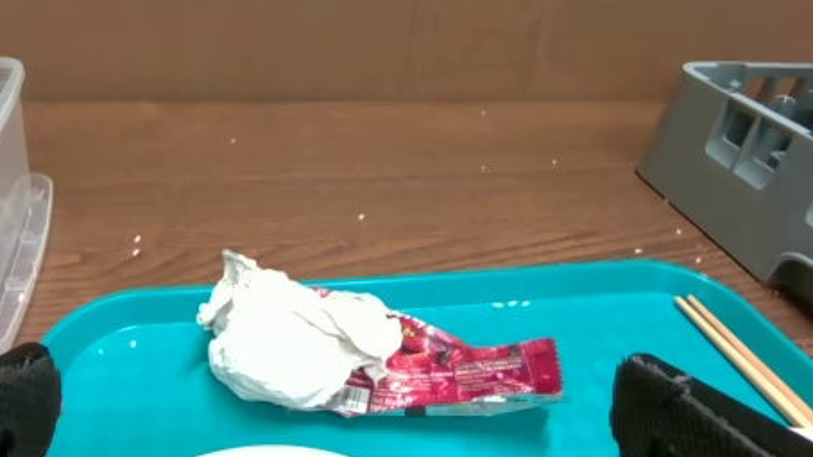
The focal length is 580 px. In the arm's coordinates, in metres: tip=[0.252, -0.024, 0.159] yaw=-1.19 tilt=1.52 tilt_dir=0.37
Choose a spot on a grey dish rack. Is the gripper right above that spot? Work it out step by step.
Grey dish rack: pixel (776, 162)
Where the gripper would land: below the image
Gap right in the image ~ 0.320 m
Gap up in the image ~ 0.293 m
Image right, in the arm's axes = (cos(yaw), sin(yaw)) = (cos(-1.19), sin(-1.19)) = (0.372, -0.928)
Image up, in the arm's axes = (-sin(yaw), cos(yaw)) = (0.928, 0.372)
Move = gap right * image right + gap up * image up = 0.320 * (0.372, -0.928) + 0.293 * (0.928, 0.372) = (0.391, -0.188) m
Goal = tip + move = (0.252, -0.024) + (0.391, -0.188) = (0.643, -0.212) m
Length of the move = sqrt(0.391**2 + (-0.188)**2) = 0.434 m
Lined up (within 0.02 m)? 0.434 >= 0.02, so no
